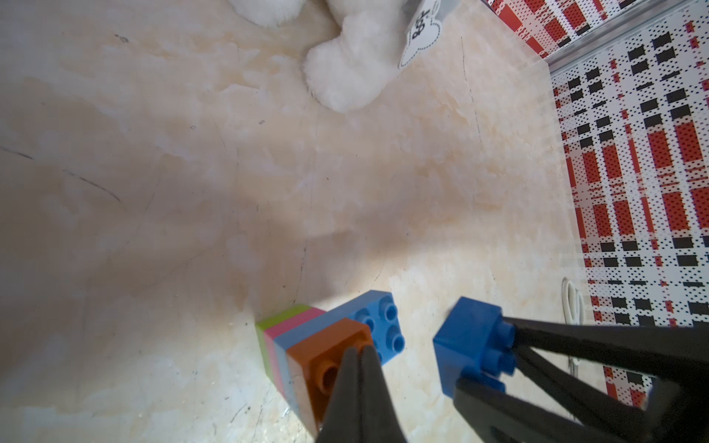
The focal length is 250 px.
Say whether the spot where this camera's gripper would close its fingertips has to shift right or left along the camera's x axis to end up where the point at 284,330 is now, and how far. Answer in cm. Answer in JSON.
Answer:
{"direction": "left", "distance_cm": 3.8}

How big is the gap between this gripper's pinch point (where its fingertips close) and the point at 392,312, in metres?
0.045

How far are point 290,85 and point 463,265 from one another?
0.239m

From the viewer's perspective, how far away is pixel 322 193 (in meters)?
0.190

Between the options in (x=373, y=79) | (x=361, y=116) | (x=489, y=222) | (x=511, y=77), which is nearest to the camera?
(x=373, y=79)

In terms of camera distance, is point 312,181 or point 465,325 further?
point 312,181

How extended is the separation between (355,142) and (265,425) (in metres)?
0.196

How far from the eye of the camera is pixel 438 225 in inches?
10.37

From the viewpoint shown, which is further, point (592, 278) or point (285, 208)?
point (592, 278)

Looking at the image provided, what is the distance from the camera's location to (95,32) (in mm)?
128

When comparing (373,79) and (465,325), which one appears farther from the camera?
(373,79)

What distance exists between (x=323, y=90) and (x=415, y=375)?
23.3 cm

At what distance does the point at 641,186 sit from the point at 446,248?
0.545 metres

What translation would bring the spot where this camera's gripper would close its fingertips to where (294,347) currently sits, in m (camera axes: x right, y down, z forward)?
(-0.027, 0.000, 0.009)

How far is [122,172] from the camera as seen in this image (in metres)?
0.127

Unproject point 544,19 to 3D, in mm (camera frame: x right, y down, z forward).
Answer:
(384, -385, 512)

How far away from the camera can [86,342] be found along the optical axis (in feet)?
0.367

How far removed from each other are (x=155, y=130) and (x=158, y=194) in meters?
0.034

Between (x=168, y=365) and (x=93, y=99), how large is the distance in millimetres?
131

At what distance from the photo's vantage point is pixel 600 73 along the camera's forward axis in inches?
21.86

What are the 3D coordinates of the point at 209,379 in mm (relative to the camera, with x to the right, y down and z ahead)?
(-81, 82, 135)

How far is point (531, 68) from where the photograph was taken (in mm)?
498

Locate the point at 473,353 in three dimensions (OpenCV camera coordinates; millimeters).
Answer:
(44, 48, 96)

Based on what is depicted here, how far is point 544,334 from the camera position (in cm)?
10.6

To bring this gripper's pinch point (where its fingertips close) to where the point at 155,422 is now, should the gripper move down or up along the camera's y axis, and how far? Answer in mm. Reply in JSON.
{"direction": "down", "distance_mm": 42}

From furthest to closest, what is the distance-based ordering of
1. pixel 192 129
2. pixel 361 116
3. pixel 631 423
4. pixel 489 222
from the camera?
pixel 489 222
pixel 361 116
pixel 192 129
pixel 631 423

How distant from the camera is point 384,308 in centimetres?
13.1
